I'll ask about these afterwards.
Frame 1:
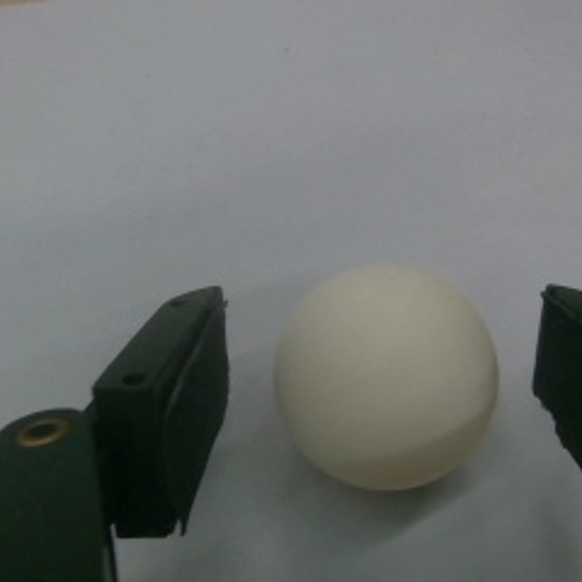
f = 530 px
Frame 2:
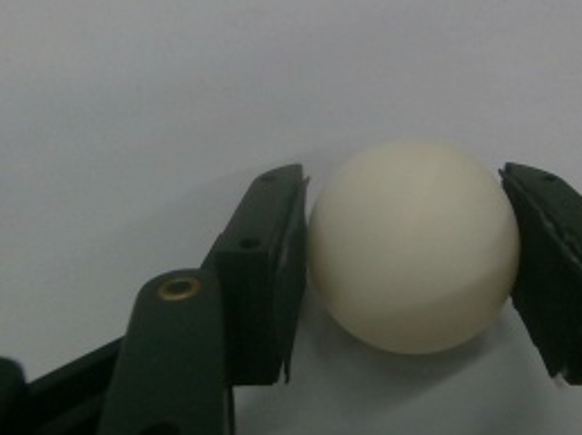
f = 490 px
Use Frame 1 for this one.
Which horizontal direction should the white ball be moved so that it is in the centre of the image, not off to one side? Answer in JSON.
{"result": "left"}
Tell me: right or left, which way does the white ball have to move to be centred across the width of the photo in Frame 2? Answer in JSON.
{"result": "left"}
